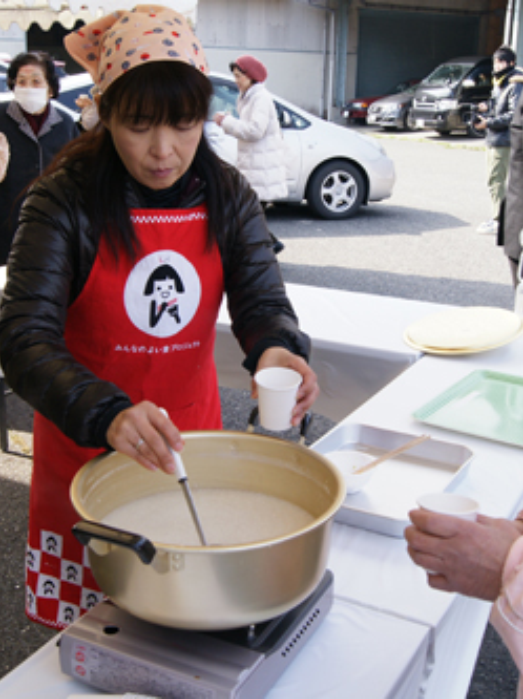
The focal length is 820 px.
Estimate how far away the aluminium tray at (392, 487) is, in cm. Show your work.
Edges: (311, 446), (461, 478)
Physical size ≈ 35.1 cm
Size in pixels = √((461 - 311)² + (478 - 446)²) = 153 px
Distance = focal length · physical size / size in pixels = 820 · 35.1 / 153 = 188.1 cm
